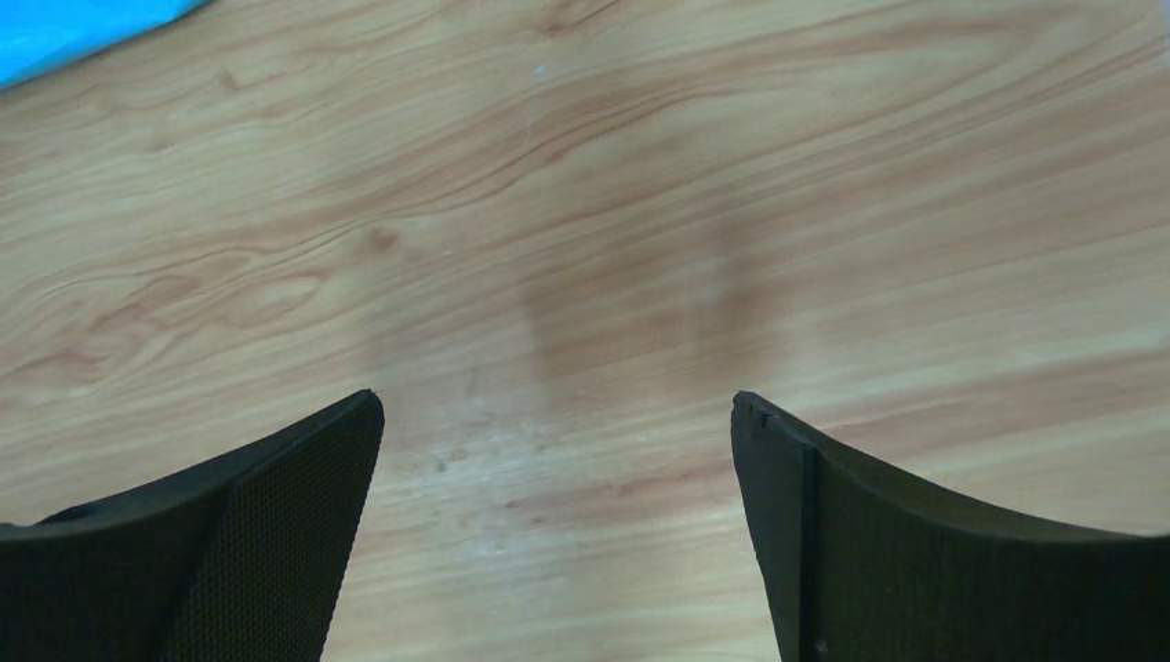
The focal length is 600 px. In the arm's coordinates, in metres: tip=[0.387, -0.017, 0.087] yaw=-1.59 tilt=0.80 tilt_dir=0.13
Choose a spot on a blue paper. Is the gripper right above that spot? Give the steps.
Blue paper: pixel (54, 31)
Going straight down, the gripper lands at: (593, 366)
Offset right in the picture ≈ -0.199 m
Offset up in the picture ≈ 0.124 m
Picture right, in the arm's axes = (cos(yaw), sin(yaw)) = (cos(-1.59), sin(-1.59)) = (-0.019, -1.000)
Picture up, in the arm's axes = (-sin(yaw), cos(yaw)) = (1.000, -0.019)
Move = offset right · picture right + offset up · picture up = -0.199 · (-0.019, -1.000) + 0.124 · (1.000, -0.019) = (0.128, 0.197) m
New position = tip + move = (0.387, -0.017) + (0.128, 0.197) = (0.515, 0.180) m
Length of the move = √(0.128² + 0.197²) = 0.235 m
Lined up (within 0.02 m)? 0.235 ≥ 0.02, so no
